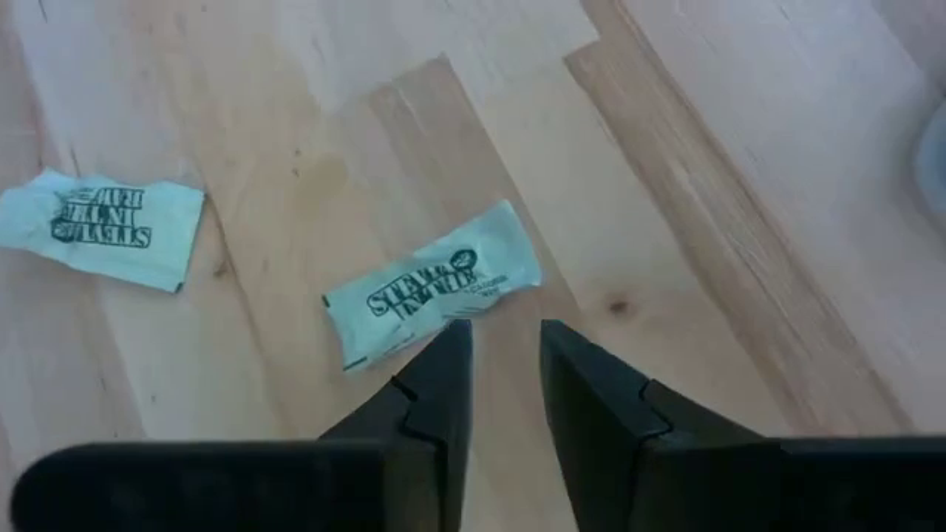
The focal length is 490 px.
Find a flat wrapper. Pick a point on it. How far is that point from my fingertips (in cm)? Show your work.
Where the fingertips would meet: pixel (517, 347), depth ≈ 10.9 cm
Flat wrapper: pixel (429, 296), depth ≈ 13.7 cm
Ahead = object depth - fingertip depth = 13.7 - 10.9 = 2.8 cm
Right of the fingertips ≈ -2.2 cm
Down from the fingertips ≈ -1.0 cm
Straight-line distance = √(ahead² + right² + down²) = √(2.8² + (-2.2)² + (-1.0)²) = 3.7 cm
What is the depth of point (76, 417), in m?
0.148
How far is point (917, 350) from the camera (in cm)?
11.8
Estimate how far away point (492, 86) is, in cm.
14.6
